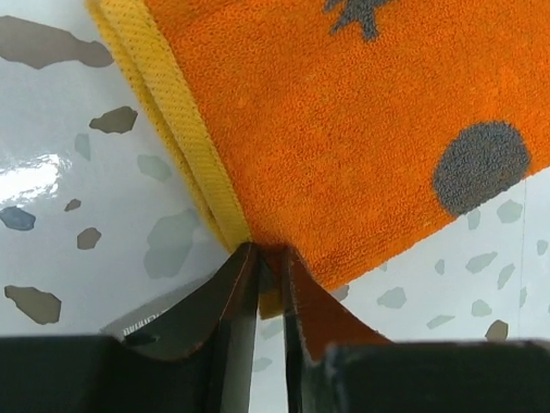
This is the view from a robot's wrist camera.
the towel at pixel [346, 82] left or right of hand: right
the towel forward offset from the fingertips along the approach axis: 3 cm
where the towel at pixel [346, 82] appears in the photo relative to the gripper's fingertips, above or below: above
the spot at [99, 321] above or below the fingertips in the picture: below
